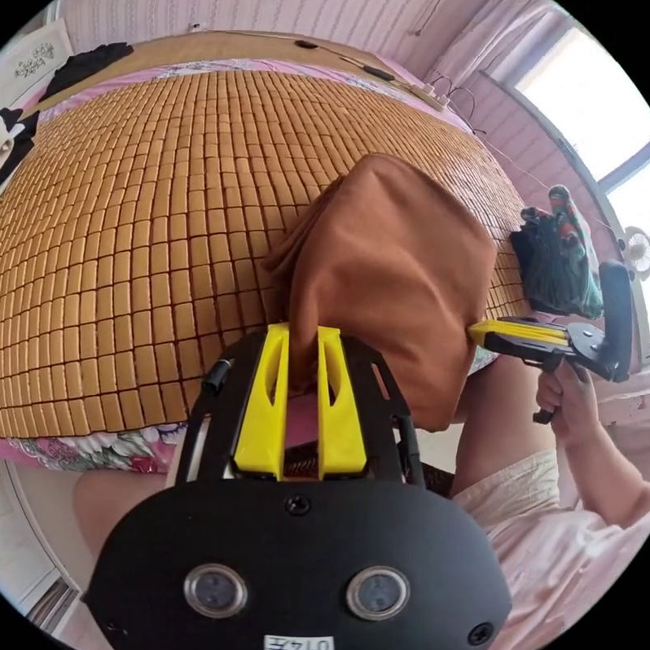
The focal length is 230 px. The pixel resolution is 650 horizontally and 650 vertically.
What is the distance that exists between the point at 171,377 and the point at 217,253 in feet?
0.490

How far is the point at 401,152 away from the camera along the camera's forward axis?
446 mm

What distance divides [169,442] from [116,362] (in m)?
0.104

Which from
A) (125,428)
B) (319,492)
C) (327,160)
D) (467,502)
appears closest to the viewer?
(319,492)

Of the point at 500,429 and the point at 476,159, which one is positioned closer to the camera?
the point at 500,429

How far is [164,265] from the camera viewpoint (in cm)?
22.2

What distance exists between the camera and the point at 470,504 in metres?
0.234

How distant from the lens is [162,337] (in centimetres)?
20.5

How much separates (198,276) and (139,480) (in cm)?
26.0

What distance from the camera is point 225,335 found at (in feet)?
0.748

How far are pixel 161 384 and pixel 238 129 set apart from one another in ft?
1.447

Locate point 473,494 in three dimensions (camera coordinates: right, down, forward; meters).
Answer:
(0.224, 0.246, 0.243)

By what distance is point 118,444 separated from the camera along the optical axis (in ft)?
0.543

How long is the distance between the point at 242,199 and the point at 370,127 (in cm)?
42.2

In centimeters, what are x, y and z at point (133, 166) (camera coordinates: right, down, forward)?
(-30.0, -25.6, 23.1)

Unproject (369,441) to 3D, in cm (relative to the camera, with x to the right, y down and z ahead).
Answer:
(1.5, 3.7, 6.8)

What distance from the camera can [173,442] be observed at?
0.191 m

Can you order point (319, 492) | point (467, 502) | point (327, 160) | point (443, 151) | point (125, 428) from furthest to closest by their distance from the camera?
point (443, 151)
point (327, 160)
point (467, 502)
point (125, 428)
point (319, 492)

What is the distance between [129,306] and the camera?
0.198 m

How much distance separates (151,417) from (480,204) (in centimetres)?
82.4

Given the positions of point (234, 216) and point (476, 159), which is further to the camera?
point (476, 159)

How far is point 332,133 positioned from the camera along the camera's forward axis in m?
0.385

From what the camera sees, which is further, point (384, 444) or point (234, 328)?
point (234, 328)
